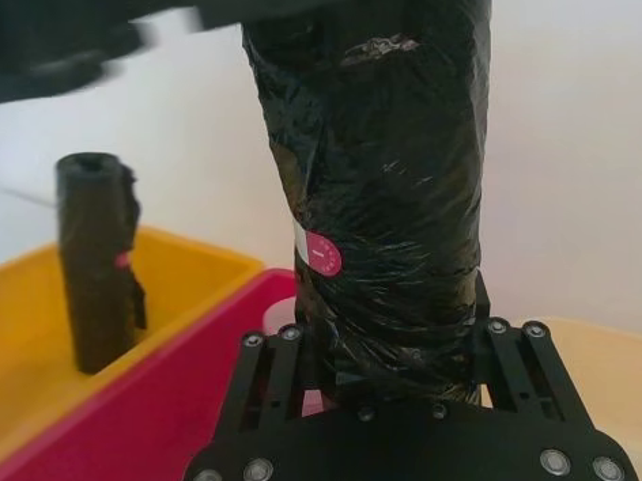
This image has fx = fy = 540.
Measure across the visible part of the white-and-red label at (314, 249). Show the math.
Actual size ~ 1.3 cm
Edges: (297, 239), (341, 267)
Apparent size = sqrt((341 - 297)**2 + (267 - 239)**2) = 52 px
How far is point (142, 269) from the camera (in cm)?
47.5
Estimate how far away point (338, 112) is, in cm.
10.2
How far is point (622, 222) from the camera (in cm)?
38.4
